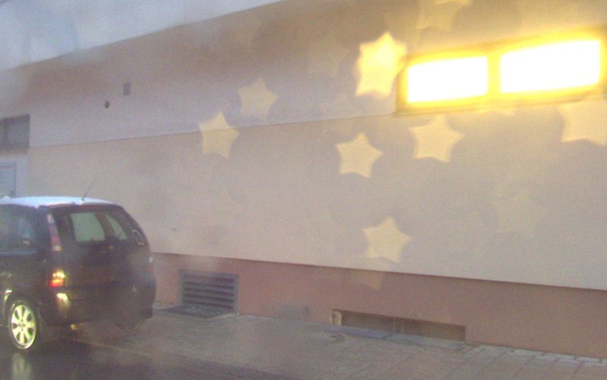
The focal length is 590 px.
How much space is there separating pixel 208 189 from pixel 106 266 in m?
2.97

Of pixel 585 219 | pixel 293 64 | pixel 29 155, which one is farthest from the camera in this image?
pixel 29 155

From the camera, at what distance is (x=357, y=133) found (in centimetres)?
765

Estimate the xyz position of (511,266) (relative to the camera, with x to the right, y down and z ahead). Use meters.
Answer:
(2.13, 0.79, 6.76)

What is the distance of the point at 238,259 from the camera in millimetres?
8437

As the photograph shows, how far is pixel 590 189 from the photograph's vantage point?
6.44m

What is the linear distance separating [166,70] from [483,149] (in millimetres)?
4952

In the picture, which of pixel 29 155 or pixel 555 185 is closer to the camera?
pixel 555 185

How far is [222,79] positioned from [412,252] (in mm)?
3653

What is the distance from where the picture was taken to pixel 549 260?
658 cm

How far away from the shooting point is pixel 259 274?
8312 mm

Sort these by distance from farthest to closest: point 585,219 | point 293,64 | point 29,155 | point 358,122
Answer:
point 29,155 > point 293,64 > point 358,122 > point 585,219

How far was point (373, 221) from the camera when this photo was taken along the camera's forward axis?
24.6ft

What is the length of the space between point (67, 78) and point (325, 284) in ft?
20.7

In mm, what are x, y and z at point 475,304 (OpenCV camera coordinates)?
(1821, 1207, 6899)

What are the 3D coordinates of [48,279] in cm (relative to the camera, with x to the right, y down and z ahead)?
(-257, 89, 564)

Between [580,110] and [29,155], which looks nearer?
[580,110]

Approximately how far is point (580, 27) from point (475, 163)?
1.62 m

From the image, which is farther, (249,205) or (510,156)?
(249,205)

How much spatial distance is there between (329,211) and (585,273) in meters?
2.81

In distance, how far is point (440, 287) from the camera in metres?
7.10

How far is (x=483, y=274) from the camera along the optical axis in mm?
6874

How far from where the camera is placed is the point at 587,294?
644cm
